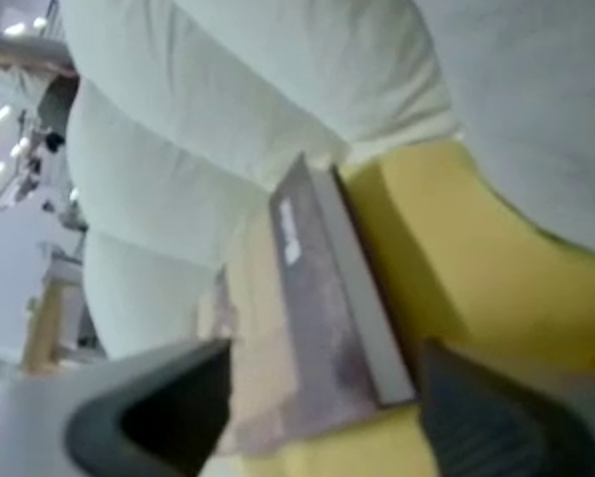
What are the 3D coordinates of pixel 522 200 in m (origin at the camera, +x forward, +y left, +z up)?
(0.116, -0.102, 0.015)

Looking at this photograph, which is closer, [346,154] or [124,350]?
[346,154]

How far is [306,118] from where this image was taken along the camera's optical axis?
23.8cm

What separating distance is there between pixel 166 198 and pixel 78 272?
6.549ft

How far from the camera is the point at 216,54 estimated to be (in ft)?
0.648

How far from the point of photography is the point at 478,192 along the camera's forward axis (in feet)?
0.478

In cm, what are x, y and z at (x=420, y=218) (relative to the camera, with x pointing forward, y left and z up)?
(16.3, -7.0, 1.0)

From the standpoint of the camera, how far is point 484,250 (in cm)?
13.2

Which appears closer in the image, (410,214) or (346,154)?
(410,214)

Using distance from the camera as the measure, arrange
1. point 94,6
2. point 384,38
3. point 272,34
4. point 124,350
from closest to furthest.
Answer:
point 384,38 < point 272,34 < point 94,6 < point 124,350

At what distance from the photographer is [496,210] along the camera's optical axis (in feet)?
0.441

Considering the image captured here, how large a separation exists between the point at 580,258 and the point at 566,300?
0.066 ft

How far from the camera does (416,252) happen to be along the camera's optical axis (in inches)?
6.17

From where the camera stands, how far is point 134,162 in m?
0.323

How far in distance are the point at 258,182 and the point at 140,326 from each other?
0.244 m

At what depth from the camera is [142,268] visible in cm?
37.7

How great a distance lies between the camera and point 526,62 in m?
0.068

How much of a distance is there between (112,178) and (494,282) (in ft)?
1.300

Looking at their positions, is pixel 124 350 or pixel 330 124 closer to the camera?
pixel 330 124

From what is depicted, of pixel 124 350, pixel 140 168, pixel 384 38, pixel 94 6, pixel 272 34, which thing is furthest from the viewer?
pixel 124 350

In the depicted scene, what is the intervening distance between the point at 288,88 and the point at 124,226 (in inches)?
11.50

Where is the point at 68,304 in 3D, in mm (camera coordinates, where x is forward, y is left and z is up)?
(1765, 1519, -474)

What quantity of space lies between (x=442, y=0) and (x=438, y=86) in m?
0.077
